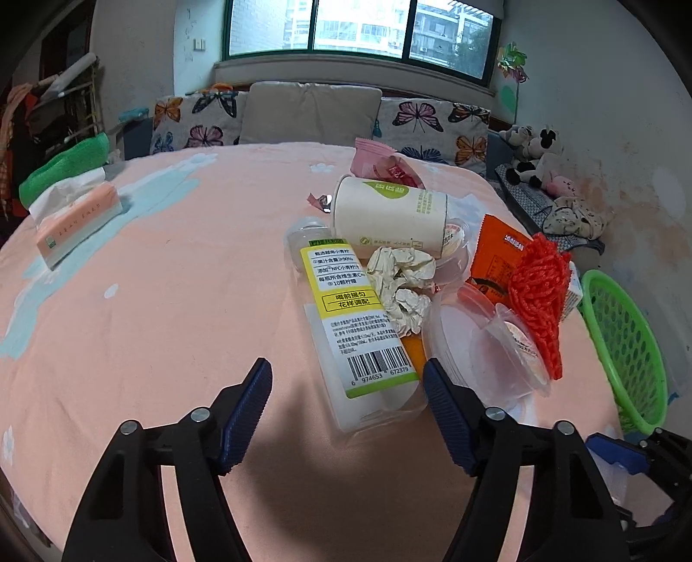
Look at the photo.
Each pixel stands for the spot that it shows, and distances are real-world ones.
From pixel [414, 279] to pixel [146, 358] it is 7.7in.
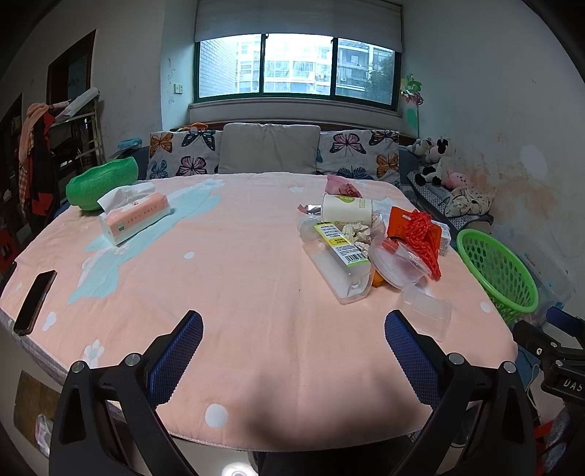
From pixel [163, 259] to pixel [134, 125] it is 65.3in.
